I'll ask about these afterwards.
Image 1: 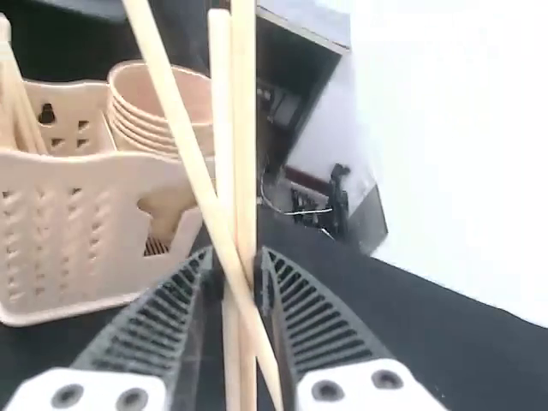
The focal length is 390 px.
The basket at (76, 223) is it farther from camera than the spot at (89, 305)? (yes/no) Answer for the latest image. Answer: no
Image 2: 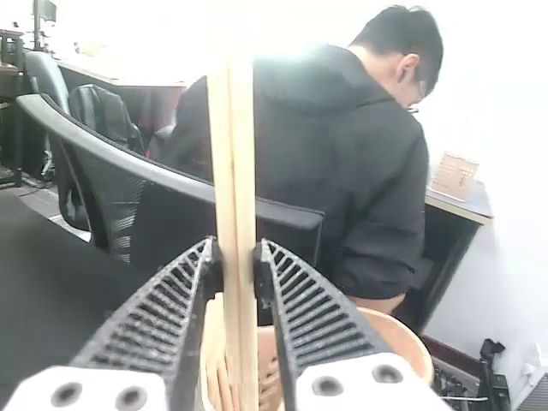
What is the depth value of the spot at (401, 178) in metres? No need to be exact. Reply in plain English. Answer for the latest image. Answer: In camera coordinates, the spot at (401, 178) has a depth of 0.56 metres.
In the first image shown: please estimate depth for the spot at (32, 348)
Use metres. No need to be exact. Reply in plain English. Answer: Relative to the camera, the spot at (32, 348) sits at a depth of 0.28 metres.
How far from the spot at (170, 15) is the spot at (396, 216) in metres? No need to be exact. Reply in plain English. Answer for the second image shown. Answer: Measured point to point, the spot at (396, 216) and the spot at (170, 15) are 1.53 metres apart.
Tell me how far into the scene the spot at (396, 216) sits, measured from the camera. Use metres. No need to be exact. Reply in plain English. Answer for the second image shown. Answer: The distance between the lens and the spot at (396, 216) is 0.57 metres.
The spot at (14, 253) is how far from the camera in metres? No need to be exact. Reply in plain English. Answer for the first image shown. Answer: The camera sees the spot at (14, 253) at a depth of 0.23 metres.
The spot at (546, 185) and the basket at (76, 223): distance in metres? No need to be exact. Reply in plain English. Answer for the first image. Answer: The estimated distance from the basket at (76, 223) to the spot at (546, 185) is 0.86 metres.
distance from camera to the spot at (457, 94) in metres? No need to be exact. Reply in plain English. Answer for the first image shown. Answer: In camera coordinates, the spot at (457, 94) has a depth of 1.09 metres.
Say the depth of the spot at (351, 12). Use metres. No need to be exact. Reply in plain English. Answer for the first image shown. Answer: The camera is separated from the spot at (351, 12) by 1.57 metres.
